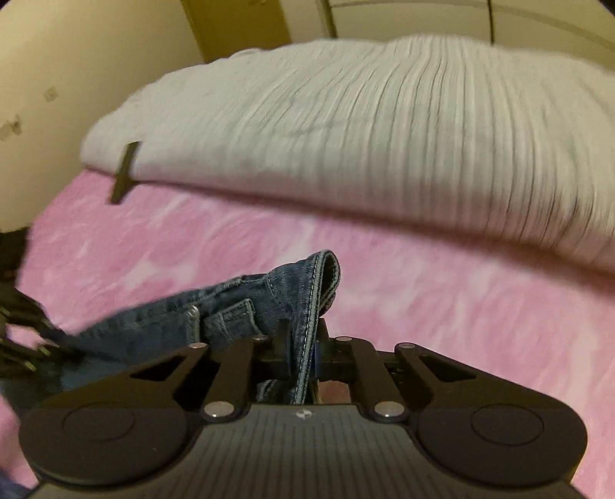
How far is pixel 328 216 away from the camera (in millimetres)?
309

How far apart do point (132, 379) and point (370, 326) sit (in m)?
0.194

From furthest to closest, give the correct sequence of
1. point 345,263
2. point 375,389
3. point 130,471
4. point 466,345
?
1. point 345,263
2. point 466,345
3. point 375,389
4. point 130,471

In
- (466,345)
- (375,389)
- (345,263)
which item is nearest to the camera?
(375,389)

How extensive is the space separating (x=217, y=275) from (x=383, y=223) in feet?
0.602

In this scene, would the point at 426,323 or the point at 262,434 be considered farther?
the point at 426,323

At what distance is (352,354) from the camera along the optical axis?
0.287 ft

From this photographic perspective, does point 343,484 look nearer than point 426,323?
Yes

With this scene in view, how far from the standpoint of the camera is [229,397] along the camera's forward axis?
0.200 feet

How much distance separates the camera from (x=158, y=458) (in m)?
0.039

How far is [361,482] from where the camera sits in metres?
0.036

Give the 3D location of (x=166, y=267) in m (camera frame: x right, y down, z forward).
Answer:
(-0.170, 0.011, 0.334)

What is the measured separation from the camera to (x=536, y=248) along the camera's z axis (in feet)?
0.714

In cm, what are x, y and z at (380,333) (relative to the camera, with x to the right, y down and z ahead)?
(6.4, 6.0, 22.0)

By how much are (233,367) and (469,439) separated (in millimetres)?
64

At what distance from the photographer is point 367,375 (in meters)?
0.072

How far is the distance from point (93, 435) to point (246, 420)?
35 mm

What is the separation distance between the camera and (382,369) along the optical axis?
75 millimetres

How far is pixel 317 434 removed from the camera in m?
0.049

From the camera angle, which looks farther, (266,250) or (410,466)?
(266,250)

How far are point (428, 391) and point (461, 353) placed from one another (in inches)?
6.48

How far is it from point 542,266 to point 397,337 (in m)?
0.167

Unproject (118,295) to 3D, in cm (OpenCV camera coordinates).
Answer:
(-24.7, 4.9, 32.8)
